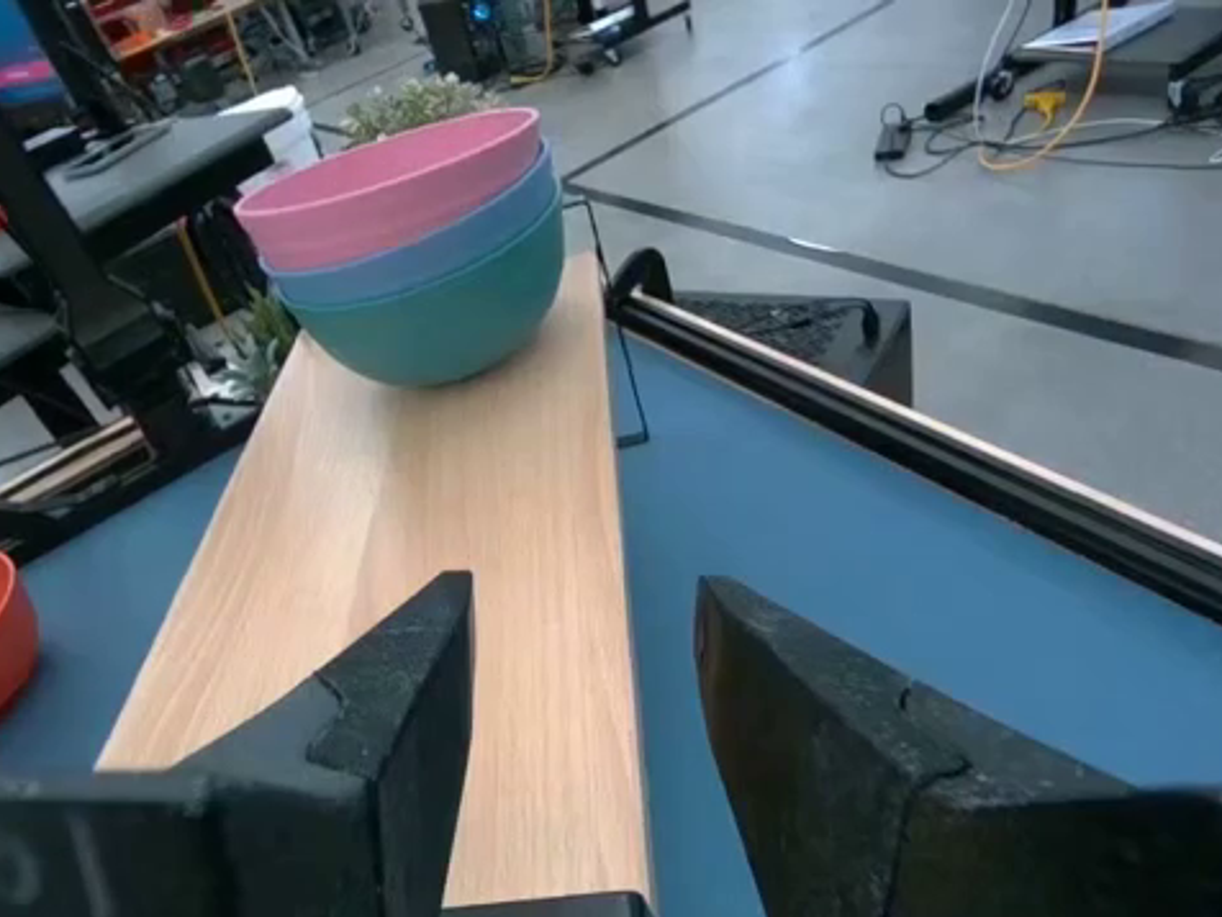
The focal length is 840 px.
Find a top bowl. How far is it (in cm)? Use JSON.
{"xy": [388, 191], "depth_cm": 34.5}
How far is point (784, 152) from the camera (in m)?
3.15
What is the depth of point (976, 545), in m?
0.46
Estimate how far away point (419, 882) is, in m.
0.07
